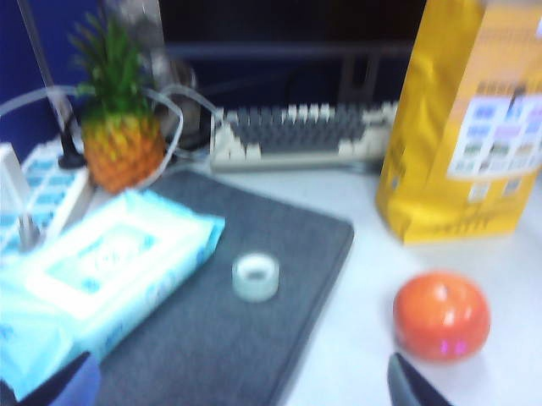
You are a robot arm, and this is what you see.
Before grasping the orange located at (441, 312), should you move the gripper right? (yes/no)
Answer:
Yes
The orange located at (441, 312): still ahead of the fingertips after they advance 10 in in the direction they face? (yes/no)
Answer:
No
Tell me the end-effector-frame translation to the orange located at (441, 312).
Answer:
Right by 5.3 in; down by 5.6 in; forward by 6.3 in
